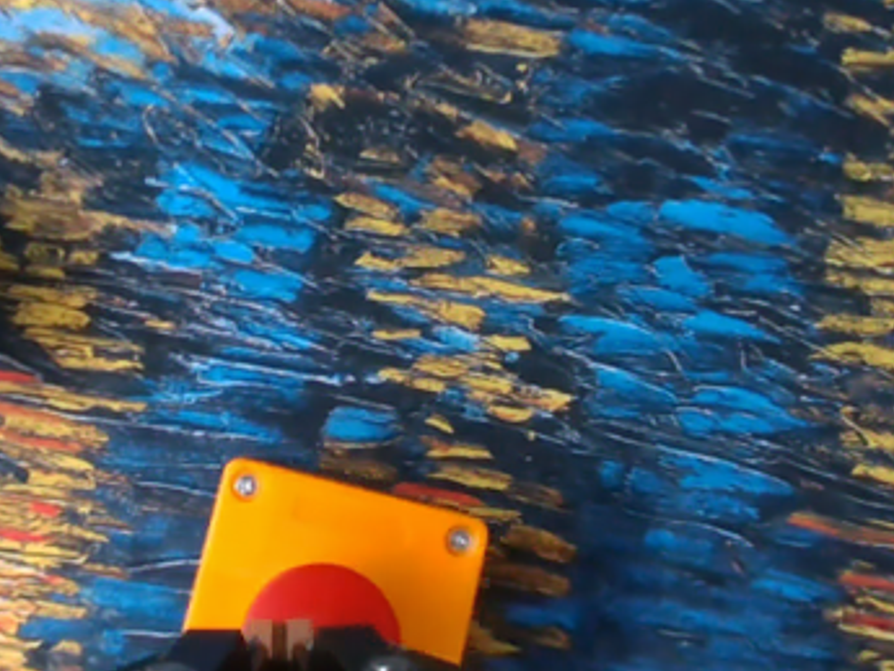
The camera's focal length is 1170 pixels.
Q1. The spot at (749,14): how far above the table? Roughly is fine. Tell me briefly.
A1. Measured up from the table, the spot at (749,14) is at 0 inches.

